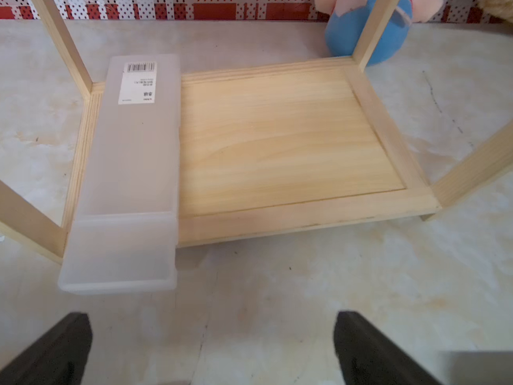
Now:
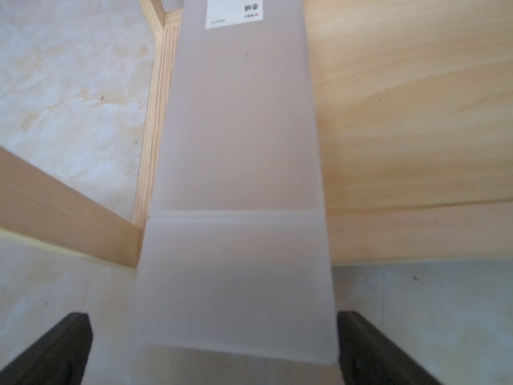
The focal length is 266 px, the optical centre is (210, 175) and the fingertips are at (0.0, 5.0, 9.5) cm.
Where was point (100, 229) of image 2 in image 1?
[42, 227]
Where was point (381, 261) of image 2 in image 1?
[211, 240]
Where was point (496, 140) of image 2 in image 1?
[273, 176]
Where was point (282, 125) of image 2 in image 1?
[159, 166]
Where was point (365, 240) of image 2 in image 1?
[203, 229]
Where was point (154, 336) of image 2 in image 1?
[75, 283]
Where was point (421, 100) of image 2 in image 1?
[243, 153]
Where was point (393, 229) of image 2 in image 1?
[217, 222]
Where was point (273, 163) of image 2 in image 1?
[151, 187]
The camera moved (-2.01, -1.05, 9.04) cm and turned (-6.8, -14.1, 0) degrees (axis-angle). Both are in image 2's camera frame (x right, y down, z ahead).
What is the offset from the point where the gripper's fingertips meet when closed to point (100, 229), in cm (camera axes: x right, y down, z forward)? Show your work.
Same point in image 1: (42, 227)
Lens distortion: small
Without the rotation = (42, 227) rotated by (6.8, 14.1, 0) degrees = (124, 191)
Shift in y = 191 - 229 = -38 px
Pixels from centre = 191 - 175 = 16 px
Depth = (focal length * move down - pixels from centre * move ahead) / shift = (266 * (-1.05) - 16 * 9.04) / (-38) = (-279.3 - 144.64) / (-38) = -423.94 / (-38) = 11.2 cm
Right of the camera: about -4.6 cm
Down from the camera: about 2.1 cm
From the fingertips = (right, down, depth) - fingertips = (-4.6, 2.1, 11.2) - (0.0, 5.0, 9.5) = (-4.6, -2.9, 1.7) cm
Is that point where the fingertips would close? no
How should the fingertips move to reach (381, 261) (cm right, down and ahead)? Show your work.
Same point in image 1: (211, 240)
Lens distortion: small
Without the rotation = (211, 240) rotated by (6.8, 14.1, 0) degrees = (277, 209)
Shift in x = 277 - 381 = -104 px
Pixels from centre = 277 - 210 = 67 px
Depth = (focal length * move right - pixels from centre * move ahead) / shift = (266 * (-2.01) - 67 * 9.04) / (-104) = (-534.66 - 605.68) / (-104) = -1140.34 / (-104) = 11.0 cm
Right of the camera: about 7.1 cm
Down from the camera: about 3.3 cm
From the fingertips = (right, down, depth) - fingertips = (7.1, 3.3, 11.0) - (0.0, 5.0, 9.5) = (7.1, -1.7, 1.5) cm
Is that point where the fingertips would close? no
